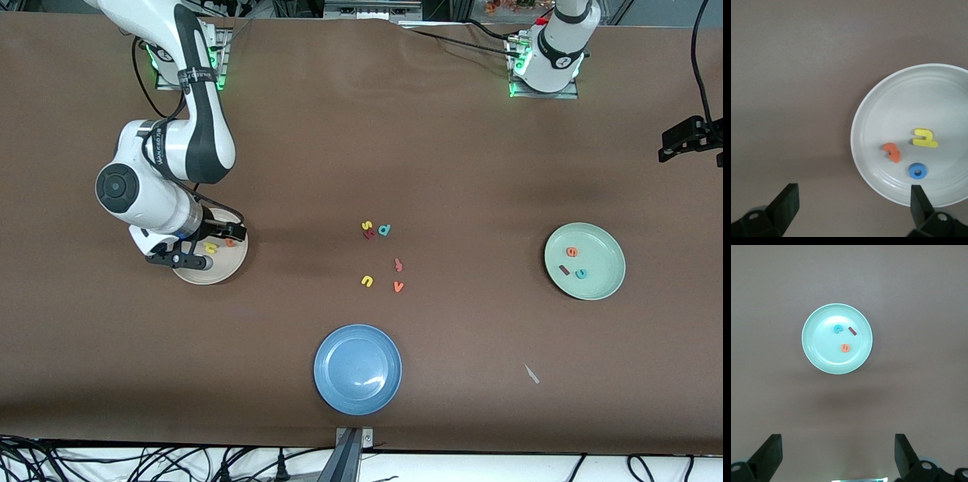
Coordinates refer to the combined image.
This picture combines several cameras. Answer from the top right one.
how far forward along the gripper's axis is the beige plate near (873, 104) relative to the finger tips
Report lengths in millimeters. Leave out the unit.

96

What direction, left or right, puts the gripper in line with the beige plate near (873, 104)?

right

